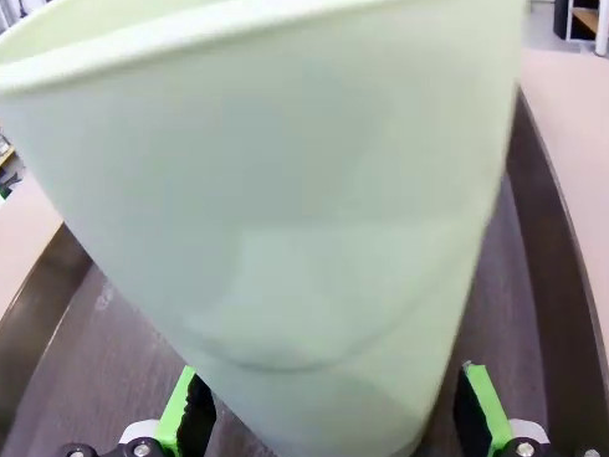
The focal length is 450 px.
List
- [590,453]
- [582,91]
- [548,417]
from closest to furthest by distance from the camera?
[590,453], [548,417], [582,91]

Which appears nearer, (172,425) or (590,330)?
(172,425)

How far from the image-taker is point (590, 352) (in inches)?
5.56

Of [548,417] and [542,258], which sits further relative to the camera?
[542,258]

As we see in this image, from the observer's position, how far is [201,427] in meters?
0.117

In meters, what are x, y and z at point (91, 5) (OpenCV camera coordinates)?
(-0.049, -0.051, 0.086)

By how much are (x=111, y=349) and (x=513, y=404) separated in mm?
187

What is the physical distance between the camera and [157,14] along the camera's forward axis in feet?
0.325

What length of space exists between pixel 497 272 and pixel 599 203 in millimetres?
90

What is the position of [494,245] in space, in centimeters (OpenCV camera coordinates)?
(9.4, 0.8, 21.1)

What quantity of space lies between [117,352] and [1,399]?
0.074 m

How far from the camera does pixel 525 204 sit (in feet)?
0.727

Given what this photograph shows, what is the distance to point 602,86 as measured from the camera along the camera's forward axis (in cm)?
31.9

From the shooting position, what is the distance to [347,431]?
107 mm

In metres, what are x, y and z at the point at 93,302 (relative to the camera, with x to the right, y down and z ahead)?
(-0.120, 0.041, 0.234)

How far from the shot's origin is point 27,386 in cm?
20.0

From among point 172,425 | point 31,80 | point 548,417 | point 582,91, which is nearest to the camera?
point 31,80

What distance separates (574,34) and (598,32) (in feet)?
1.664

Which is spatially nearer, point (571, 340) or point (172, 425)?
point (172, 425)

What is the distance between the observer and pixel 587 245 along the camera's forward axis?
200 mm

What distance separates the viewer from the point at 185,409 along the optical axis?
109 mm

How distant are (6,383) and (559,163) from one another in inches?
13.65

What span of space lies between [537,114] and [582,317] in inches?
7.67
